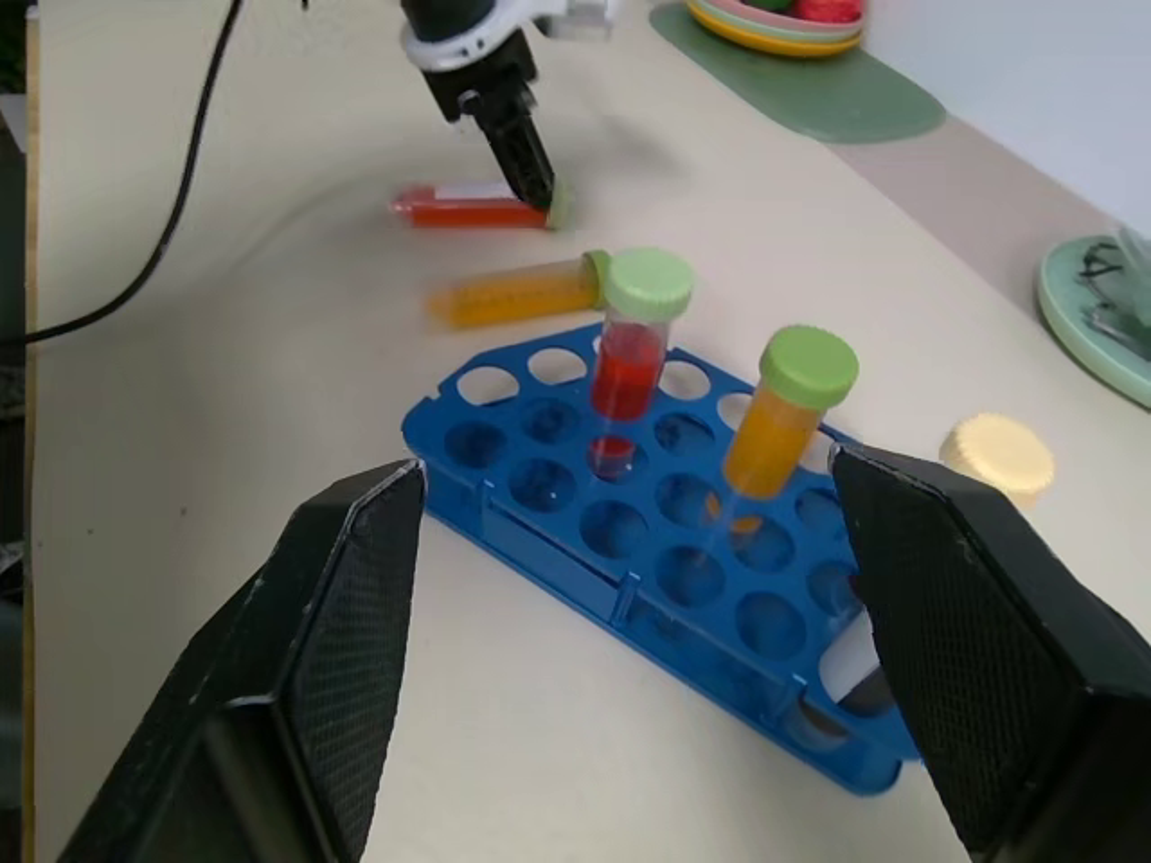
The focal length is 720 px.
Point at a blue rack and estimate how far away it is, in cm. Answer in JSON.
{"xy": [738, 601], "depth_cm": 26.8}
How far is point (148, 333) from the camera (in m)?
0.372
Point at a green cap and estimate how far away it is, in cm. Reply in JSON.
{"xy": [810, 367], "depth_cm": 25.2}
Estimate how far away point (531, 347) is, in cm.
34.2
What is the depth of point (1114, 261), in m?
0.509
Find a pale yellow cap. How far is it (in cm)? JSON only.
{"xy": [990, 448], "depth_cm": 23.5}
